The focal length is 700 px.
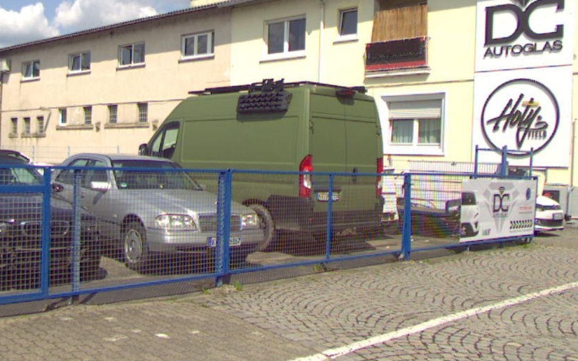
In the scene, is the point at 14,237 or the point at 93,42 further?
the point at 93,42

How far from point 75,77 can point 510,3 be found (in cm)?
2091

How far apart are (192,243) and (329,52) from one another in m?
17.2

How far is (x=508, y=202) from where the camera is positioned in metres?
13.3

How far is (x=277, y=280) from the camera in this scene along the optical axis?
823 cm

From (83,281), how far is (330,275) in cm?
315

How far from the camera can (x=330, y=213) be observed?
30.0ft

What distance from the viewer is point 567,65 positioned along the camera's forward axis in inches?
767

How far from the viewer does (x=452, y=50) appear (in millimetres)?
21335

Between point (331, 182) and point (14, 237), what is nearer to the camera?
point (14, 237)

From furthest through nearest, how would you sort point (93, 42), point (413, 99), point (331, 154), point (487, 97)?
point (93, 42), point (413, 99), point (487, 97), point (331, 154)

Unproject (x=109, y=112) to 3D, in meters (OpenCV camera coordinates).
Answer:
(-8.37, -3.06, 31.69)

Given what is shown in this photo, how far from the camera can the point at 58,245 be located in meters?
7.01

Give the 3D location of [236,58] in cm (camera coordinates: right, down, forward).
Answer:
(-204, -448, 2655)

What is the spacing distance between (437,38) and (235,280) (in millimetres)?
15443

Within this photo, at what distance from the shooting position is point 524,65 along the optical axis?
20.1 m

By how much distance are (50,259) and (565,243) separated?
10591 millimetres

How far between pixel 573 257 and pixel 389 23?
11627mm

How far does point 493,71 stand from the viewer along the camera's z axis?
20601 millimetres

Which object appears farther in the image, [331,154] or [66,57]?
[66,57]

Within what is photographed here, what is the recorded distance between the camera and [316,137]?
1047 cm

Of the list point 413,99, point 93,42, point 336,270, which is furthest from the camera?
point 93,42

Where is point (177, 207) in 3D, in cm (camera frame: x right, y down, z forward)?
(-136, 32, 837)
